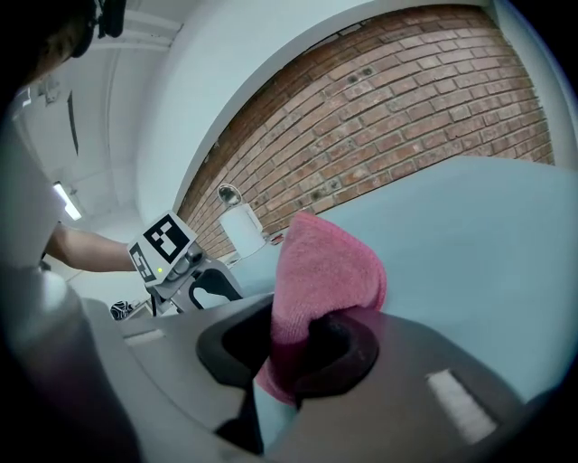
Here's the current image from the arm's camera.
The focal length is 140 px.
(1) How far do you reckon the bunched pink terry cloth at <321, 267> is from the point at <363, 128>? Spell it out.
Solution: twenty-two inches
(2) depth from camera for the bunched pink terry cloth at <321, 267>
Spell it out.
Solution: three inches
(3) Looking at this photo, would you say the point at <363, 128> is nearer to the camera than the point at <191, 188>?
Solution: yes
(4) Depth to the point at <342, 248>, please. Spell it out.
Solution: four inches
